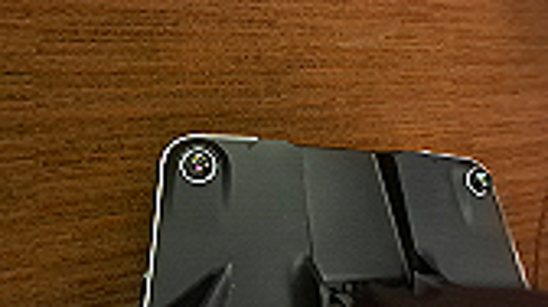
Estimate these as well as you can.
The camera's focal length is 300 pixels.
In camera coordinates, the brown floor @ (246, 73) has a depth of 82.4 cm.
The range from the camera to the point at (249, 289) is 40.4 cm.
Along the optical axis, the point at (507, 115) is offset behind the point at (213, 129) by 34.4 cm.
